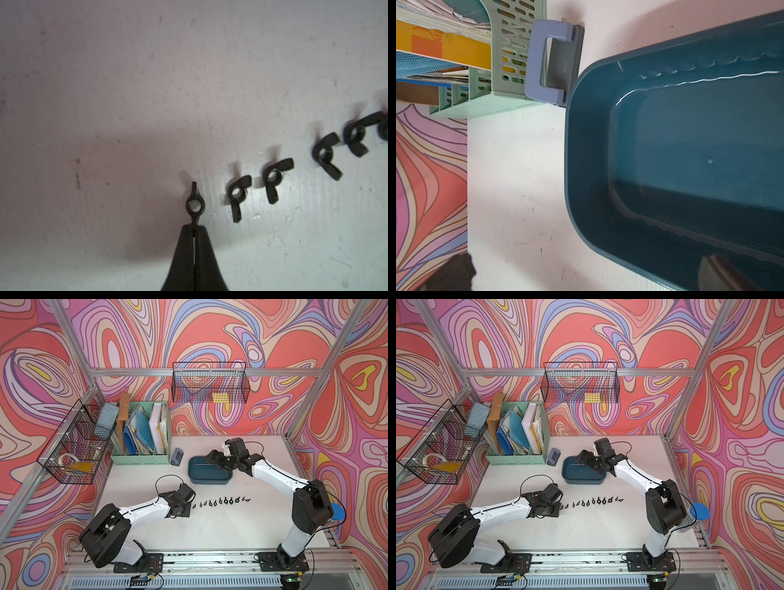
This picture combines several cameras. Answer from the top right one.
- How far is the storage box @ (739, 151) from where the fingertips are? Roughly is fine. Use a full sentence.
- From the fingertips, the distance to the storage box @ (739, 151) comes to 16 cm.
